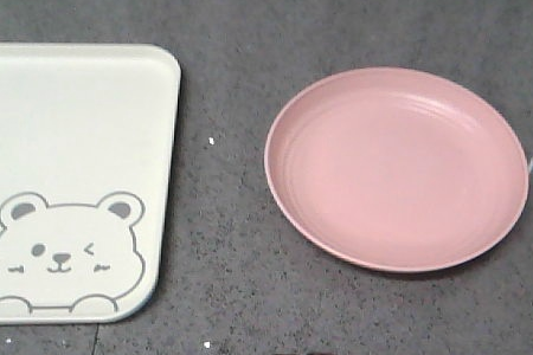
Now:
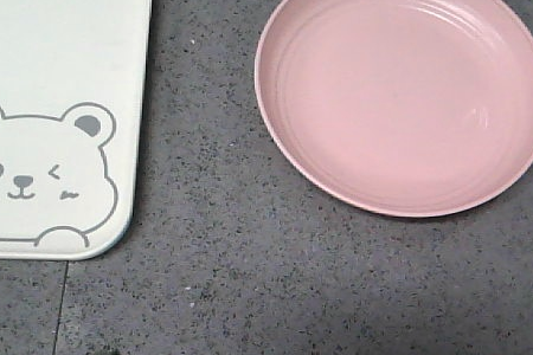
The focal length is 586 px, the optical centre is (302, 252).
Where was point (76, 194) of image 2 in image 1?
[108, 267]
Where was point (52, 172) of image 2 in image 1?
[87, 249]
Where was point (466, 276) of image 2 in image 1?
[466, 326]
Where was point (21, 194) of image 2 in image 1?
[59, 269]
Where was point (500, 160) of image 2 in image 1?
[487, 221]
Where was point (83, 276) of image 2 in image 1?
[112, 337]
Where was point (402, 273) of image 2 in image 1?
[406, 325]
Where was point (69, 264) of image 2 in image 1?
[99, 327]
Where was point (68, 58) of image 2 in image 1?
[105, 157]
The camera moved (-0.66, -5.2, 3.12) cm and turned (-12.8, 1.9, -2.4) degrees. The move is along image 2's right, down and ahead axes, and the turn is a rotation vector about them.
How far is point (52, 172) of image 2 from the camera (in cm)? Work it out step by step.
Same point in image 1: (87, 249)
Lens distortion: small
Without the rotation = (87, 249) rotated by (12.8, -1.9, 2.4) degrees = (61, 105)
Disparity in y = 105 - 172 = -67 px
Pixels from centre = 105 - 252 = -147 px
Depth = (focal length * move down - pixels from centre * move ahead) / disparity = (586 * (-5.2) - (-147) * 3.12) / (-67) = (-3047.2 - (-458.64)) / (-67) = -2588.56 / (-67) = 38.6 cm
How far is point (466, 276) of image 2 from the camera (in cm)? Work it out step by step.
Same point in image 1: (466, 326)
Lens distortion: small
Without the rotation = (466, 326) rotated by (12.8, -1.9, 2.4) degrees = (444, 201)
Disparity in y = 201 - 276 = -75 px
Pixels from centre = 201 - 252 = -51 px
Depth = (focal length * move down - pixels from centre * move ahead) / disparity = (586 * (-5.2) - (-51) * 3.12) / (-75) = (-3047.2 - (-159.12)) / (-75) = -2888.08 / (-75) = 38.5 cm
